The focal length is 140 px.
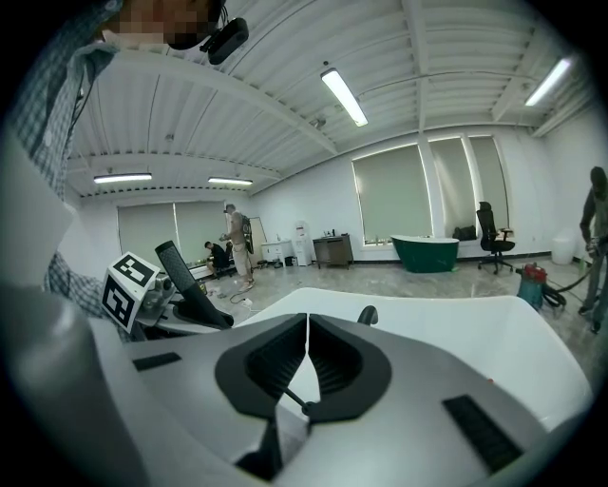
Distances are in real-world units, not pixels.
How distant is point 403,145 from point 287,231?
401.2 centimetres

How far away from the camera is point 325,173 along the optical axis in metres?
3.650

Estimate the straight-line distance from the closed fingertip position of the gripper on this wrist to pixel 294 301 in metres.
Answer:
0.993

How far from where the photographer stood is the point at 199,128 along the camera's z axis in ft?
5.295

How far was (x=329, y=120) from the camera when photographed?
213.8 cm

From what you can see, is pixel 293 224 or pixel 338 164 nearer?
pixel 338 164

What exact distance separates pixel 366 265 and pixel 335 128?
3096mm

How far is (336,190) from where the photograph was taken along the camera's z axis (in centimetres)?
357.4

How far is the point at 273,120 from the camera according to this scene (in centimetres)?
194.7

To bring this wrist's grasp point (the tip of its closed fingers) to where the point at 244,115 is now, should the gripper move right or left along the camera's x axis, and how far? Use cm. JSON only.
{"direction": "left", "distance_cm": 95.1}

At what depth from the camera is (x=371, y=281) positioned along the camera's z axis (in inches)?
93.70

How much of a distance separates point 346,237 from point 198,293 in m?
3.324

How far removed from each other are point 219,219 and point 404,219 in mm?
5597

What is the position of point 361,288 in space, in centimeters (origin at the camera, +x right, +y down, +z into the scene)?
(89.0, 77.4, 217.7)

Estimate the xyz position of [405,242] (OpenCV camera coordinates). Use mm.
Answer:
(1761, 18, 2264)

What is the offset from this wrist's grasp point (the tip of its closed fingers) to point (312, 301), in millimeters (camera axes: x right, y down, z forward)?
(48, 403, 914)

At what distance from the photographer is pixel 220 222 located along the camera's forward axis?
4639mm

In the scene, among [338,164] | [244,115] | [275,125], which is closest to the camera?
[244,115]

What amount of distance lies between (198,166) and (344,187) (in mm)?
3529

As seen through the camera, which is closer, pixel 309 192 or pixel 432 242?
pixel 432 242

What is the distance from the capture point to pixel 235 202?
4.920 m

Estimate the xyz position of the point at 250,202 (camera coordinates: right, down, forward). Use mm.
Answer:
(-2224, -1539, 5330)

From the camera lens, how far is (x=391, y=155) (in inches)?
107.40

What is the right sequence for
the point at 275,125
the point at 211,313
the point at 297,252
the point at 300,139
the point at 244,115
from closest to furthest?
1. the point at 211,313
2. the point at 244,115
3. the point at 275,125
4. the point at 300,139
5. the point at 297,252

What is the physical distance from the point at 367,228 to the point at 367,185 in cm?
105.5

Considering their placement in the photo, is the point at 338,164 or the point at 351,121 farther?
the point at 338,164

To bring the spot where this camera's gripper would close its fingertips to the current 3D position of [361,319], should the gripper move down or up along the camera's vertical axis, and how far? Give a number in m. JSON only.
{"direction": "down", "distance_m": 0.089}
